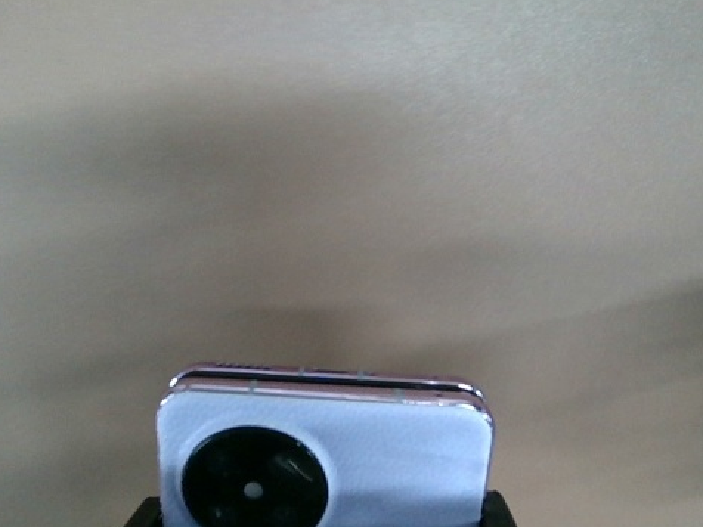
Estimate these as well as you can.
**Question:** closer to camera: the phone seen at (372, 449) or point (369, 105)?
**Answer:** The phone seen at (372, 449).

**Question:** closer to camera: point (697, 412) or point (322, 515)?
**Answer:** Point (322, 515).

**Question:** I'd like the distance from the camera to point (238, 86).
**Answer:** 7.9 inches.

**Question:** distance camera point (625, 313)
**Answer:** 8.7 inches.

**Question:** Report the point-to-point distance between point (625, 313) and the phone seen at (372, 449).
**Answer:** 5.7 inches.

**Question:** Now find how far point (328, 290) is from point (369, 105).
**Answer:** 2.7 inches.

